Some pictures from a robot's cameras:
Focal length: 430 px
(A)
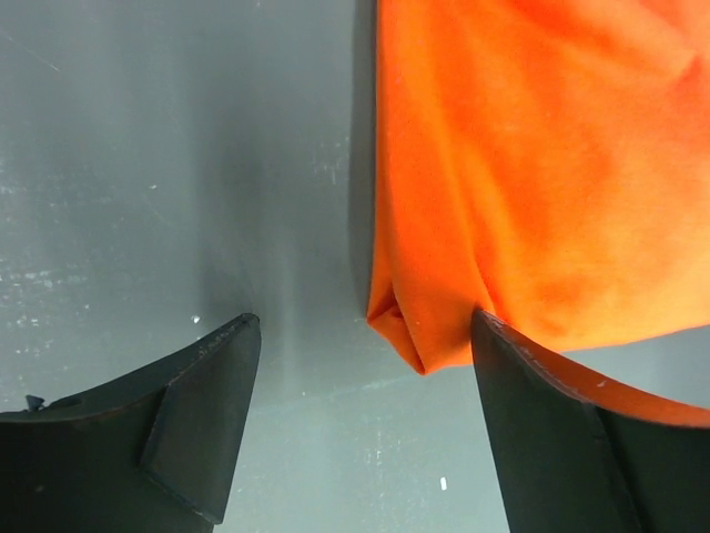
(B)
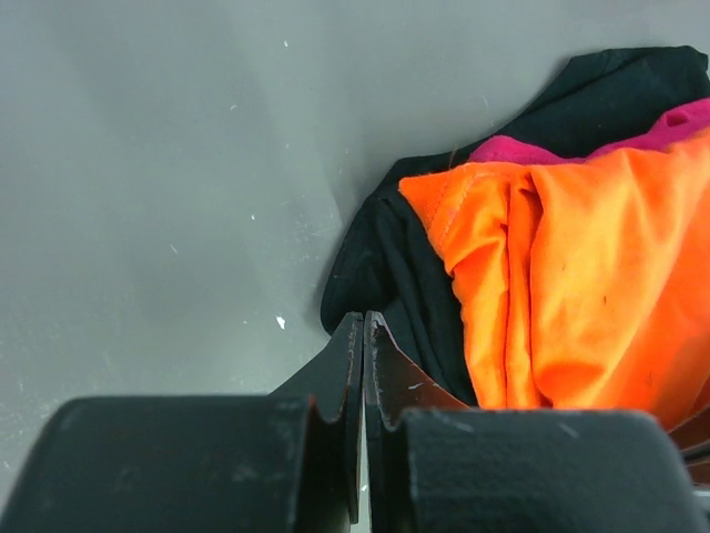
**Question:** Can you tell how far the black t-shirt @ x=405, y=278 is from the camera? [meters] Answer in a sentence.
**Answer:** The distance between the lens and the black t-shirt @ x=405, y=278 is 0.203 meters.

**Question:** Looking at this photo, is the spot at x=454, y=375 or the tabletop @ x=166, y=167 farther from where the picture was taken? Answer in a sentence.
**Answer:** Checking the spot at x=454, y=375 against the tabletop @ x=166, y=167, the farther from the camera turns out to be the spot at x=454, y=375.

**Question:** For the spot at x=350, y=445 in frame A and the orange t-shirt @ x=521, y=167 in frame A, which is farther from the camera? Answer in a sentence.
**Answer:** Between the spot at x=350, y=445 in frame A and the orange t-shirt @ x=521, y=167 in frame A, the greater distance from the camera belongs to the spot at x=350, y=445 in frame A.

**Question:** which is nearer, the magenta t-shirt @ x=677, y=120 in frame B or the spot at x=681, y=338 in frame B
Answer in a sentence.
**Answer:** Looking at the magenta t-shirt @ x=677, y=120 in frame B and the spot at x=681, y=338 in frame B, what sits nearer the lens is the spot at x=681, y=338 in frame B.

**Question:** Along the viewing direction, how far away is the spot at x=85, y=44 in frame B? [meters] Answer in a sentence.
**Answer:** From the look of it, the spot at x=85, y=44 in frame B is 0.168 meters from the camera.

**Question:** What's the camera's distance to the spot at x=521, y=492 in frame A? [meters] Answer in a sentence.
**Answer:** From the look of it, the spot at x=521, y=492 in frame A is 0.099 meters from the camera.

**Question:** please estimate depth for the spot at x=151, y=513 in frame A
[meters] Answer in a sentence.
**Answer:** The spot at x=151, y=513 in frame A sits 0.078 meters from the camera.

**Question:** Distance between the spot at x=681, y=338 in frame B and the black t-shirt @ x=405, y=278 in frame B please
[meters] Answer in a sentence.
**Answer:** Measured point to point, the spot at x=681, y=338 in frame B and the black t-shirt @ x=405, y=278 in frame B are 0.127 meters apart.

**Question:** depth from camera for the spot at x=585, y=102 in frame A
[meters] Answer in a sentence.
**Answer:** From the lens, the spot at x=585, y=102 in frame A is about 0.140 meters away.

